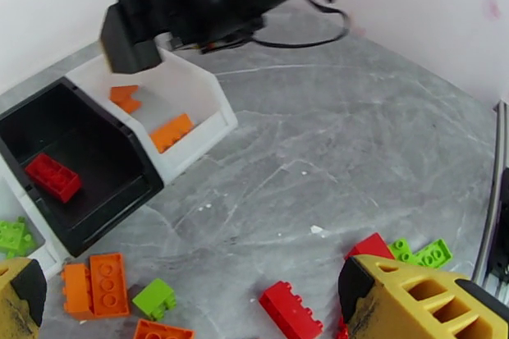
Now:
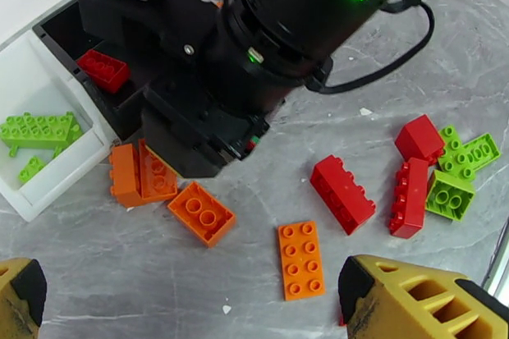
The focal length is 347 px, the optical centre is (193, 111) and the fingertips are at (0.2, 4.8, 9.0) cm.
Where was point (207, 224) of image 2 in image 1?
out of view
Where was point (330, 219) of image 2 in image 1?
[278, 335]
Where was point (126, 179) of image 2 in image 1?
[78, 297]
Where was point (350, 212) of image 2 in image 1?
[297, 333]
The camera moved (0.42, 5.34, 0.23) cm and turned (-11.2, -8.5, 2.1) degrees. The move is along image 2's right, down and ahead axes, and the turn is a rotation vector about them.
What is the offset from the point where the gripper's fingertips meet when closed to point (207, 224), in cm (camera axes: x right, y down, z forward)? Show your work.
Match in image 1: out of view, so can't triangulate
Depth ≈ 26.4 cm
Right of the camera ≈ 1.1 cm
Down from the camera ≈ 8.9 cm
From the fingertips = (right, down, depth) − fingertips = (1.1, 8.9, 26.4) − (0.2, 4.8, 9.0) = (0.9, 4.1, 17.4) cm
Between the fingers? no
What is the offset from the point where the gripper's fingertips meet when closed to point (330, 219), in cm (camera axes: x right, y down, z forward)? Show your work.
Match in image 1: (278, 335)
Lens distortion: too large to triangulate
Depth ≈ 26.9 cm
Right of the camera ≈ 11.8 cm
Down from the camera ≈ 9.3 cm
From the fingertips = (right, down, depth) − fingertips = (11.8, 9.3, 26.9) − (0.2, 4.8, 9.0) = (11.6, 4.5, 17.9) cm
Between the fingers? no
